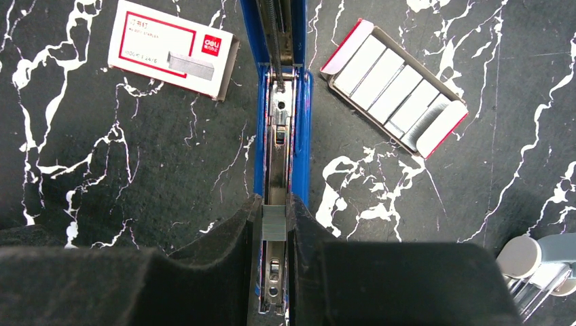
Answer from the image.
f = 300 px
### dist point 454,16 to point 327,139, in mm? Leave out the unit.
100

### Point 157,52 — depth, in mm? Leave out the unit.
167

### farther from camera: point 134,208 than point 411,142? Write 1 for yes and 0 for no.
1

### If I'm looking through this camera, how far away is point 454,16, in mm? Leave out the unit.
165

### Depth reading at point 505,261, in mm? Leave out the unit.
180

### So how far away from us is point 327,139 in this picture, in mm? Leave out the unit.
184

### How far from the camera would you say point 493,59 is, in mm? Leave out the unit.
168

